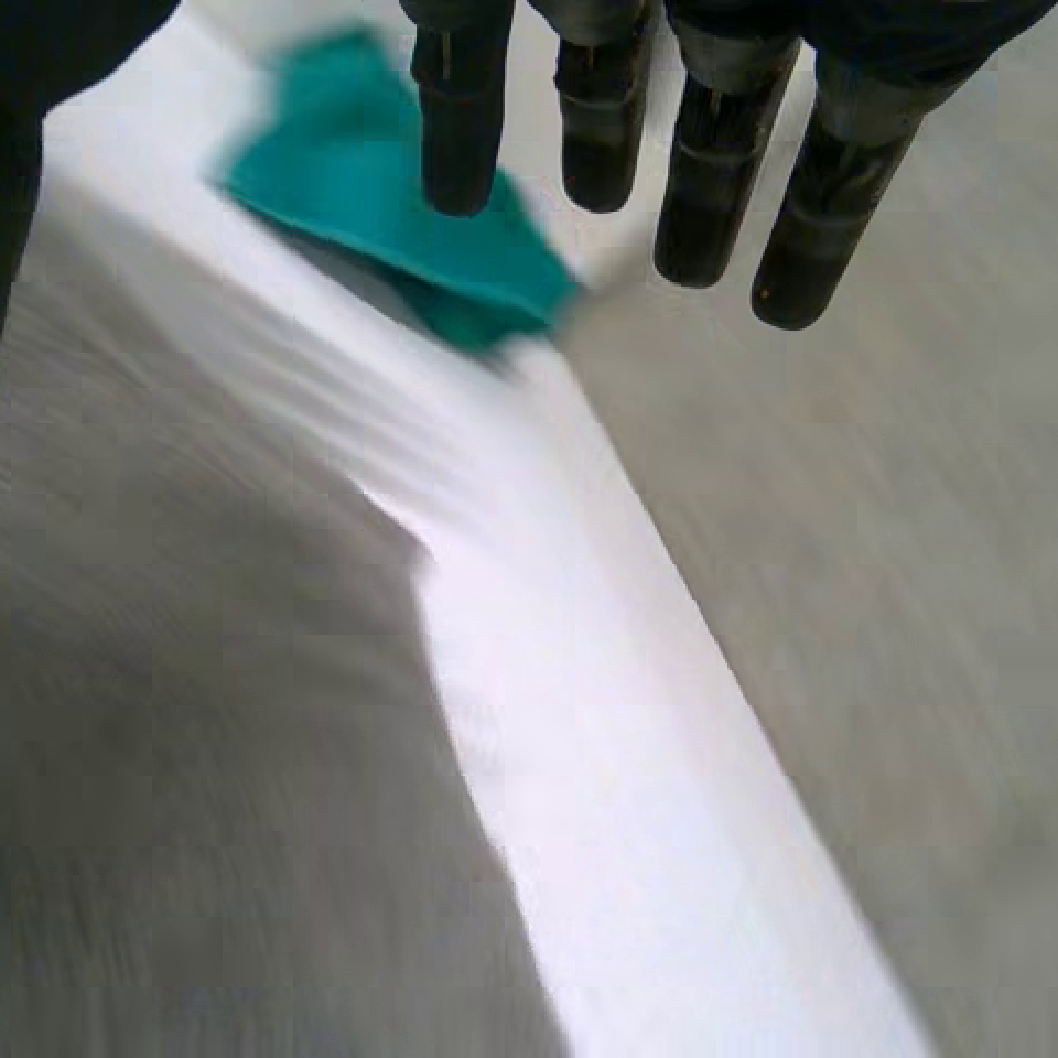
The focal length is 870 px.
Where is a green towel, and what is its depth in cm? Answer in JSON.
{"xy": [329, 170], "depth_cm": 47.3}
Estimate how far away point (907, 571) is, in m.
0.596
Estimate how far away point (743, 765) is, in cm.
52.9
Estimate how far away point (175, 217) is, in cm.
39.6
